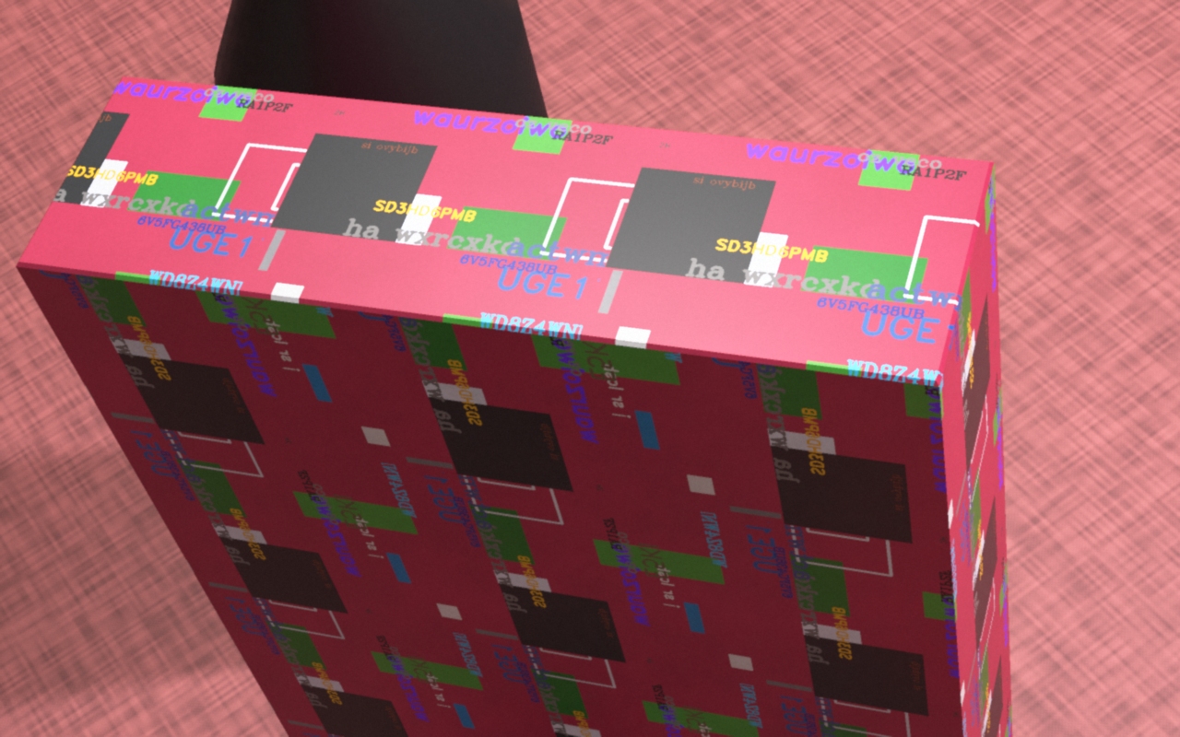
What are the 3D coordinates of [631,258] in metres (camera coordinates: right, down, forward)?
(0.008, -0.022, 0.436)

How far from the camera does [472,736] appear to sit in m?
0.59

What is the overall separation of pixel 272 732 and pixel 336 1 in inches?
11.48

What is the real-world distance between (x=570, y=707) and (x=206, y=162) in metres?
0.18

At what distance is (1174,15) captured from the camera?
88.0 cm

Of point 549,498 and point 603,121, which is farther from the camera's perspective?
point 603,121

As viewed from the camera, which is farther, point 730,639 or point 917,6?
point 917,6

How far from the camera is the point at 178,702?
759 mm

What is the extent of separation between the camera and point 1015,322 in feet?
2.62

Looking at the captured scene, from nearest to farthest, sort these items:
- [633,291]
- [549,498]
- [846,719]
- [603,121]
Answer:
[633,291]
[549,498]
[846,719]
[603,121]

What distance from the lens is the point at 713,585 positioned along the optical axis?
489mm

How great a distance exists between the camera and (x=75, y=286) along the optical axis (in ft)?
1.52

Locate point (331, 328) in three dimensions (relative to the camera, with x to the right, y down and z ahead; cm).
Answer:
(-5.4, -0.8, 44.9)

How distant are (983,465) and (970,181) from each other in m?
0.08

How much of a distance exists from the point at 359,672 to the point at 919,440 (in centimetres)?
21.4

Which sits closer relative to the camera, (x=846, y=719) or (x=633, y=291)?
(x=633, y=291)

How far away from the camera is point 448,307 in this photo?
0.44 m

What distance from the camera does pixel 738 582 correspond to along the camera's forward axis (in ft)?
1.59

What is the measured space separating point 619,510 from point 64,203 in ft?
0.46

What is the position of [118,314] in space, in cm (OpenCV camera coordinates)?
(-10.2, -1.2, 46.9)

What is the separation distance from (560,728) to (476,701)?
23 millimetres

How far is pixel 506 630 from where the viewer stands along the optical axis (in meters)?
0.54

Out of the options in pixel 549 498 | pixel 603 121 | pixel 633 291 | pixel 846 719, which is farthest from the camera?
pixel 603 121
